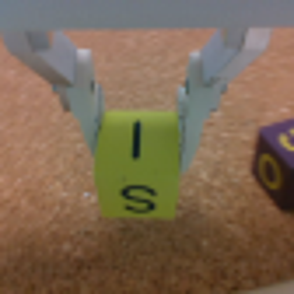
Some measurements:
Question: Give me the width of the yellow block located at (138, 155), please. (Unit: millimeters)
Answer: 35 millimeters

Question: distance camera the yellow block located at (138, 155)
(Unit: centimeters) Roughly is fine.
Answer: 16 centimeters

